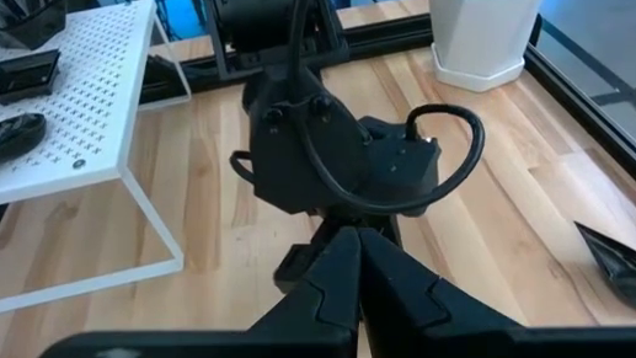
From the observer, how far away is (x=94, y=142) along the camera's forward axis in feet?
1.065

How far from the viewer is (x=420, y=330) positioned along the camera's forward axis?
0.192 ft

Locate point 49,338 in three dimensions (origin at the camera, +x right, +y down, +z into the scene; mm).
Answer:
(-253, 151, 379)

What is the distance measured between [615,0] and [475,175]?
262.7 cm

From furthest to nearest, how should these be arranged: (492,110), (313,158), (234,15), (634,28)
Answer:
(634,28) > (492,110) > (234,15) > (313,158)

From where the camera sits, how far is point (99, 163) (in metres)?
0.306

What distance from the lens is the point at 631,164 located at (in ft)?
1.374

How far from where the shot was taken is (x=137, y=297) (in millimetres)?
398

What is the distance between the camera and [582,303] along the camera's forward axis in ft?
1.107

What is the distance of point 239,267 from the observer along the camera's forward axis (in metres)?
0.406

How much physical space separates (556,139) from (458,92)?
0.467 feet

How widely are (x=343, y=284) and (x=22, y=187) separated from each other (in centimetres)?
32.0

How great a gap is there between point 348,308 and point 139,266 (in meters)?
0.413

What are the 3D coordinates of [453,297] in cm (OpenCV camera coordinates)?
(2.3, 2.0, 6.6)

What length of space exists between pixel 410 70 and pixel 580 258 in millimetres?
353

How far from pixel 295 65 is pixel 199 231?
0.292 metres

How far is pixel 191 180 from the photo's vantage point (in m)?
0.502

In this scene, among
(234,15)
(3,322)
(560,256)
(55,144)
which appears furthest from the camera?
(3,322)

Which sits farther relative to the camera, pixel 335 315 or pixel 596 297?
pixel 596 297

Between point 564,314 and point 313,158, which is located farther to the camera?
point 564,314

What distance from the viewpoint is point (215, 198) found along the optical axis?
0.475 meters

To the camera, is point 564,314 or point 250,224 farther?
point 250,224

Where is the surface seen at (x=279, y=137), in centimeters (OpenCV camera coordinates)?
(-1.9, -2.1, 20.3)
